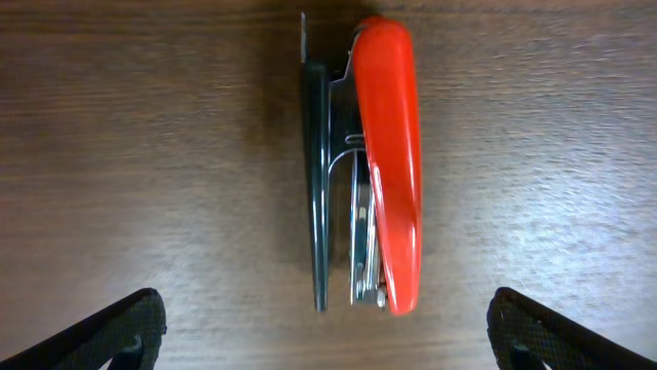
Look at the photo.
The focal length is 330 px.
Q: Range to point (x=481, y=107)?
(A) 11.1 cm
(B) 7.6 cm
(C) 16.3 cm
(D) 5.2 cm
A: A
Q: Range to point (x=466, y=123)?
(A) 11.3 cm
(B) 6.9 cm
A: A
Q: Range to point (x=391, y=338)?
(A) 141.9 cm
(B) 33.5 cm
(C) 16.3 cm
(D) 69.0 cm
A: C
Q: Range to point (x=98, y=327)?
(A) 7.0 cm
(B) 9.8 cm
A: A
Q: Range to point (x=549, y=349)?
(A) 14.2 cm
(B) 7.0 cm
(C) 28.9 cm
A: B
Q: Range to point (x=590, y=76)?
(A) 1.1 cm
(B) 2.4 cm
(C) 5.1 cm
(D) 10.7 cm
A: D
